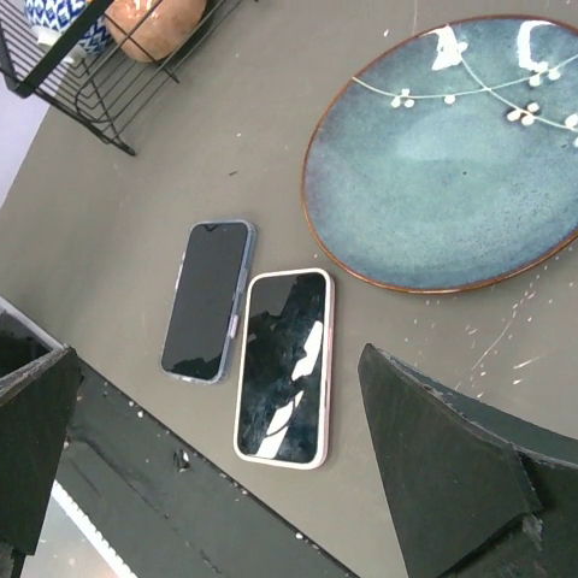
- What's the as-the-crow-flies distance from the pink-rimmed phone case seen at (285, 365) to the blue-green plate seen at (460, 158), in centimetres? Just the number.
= 19.6
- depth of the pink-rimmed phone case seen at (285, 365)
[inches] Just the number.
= 14.3
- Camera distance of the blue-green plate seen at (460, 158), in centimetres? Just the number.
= 33.3
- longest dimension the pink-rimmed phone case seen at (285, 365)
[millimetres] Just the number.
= 150
